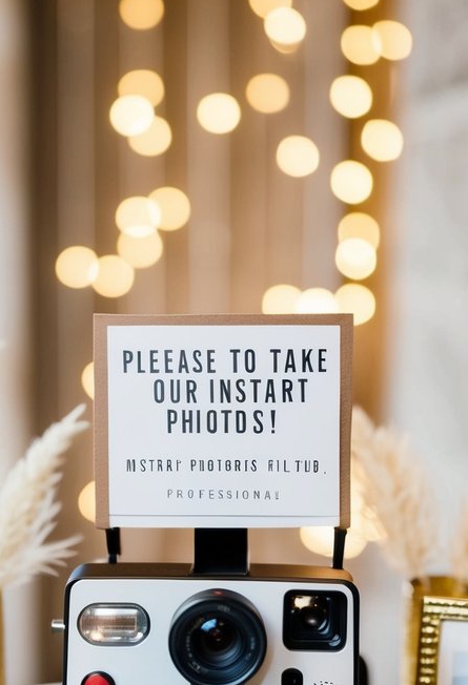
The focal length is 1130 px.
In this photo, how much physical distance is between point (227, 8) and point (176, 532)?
119 cm

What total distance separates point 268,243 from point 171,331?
4.86 feet

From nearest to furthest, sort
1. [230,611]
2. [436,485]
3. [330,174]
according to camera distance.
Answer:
[230,611] → [436,485] → [330,174]

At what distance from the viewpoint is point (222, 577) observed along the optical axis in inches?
39.4

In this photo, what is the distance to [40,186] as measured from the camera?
9.34 feet

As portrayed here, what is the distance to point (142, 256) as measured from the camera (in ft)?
8.78

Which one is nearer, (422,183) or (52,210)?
(422,183)

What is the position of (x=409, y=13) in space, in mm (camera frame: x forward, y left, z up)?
(2182, -323, 604)

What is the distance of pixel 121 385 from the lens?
3.50 feet

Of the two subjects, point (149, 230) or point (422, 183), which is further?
point (149, 230)

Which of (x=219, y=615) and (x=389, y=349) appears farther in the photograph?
(x=389, y=349)

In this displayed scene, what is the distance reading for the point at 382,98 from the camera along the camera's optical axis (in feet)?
7.71

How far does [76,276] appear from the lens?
276 cm

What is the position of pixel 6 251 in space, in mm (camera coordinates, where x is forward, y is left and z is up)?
(2922, 581, 231)

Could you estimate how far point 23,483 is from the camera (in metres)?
1.18

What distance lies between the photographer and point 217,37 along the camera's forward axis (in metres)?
2.55

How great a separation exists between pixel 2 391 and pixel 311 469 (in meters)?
1.94

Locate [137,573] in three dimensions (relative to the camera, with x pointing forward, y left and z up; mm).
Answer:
(1006, 87, -208)

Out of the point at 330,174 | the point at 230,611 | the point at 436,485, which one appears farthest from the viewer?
the point at 330,174

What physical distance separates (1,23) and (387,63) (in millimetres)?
1079

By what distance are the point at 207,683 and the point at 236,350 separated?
31 cm

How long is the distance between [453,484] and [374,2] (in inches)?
38.6

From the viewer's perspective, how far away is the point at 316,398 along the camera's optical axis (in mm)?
1062
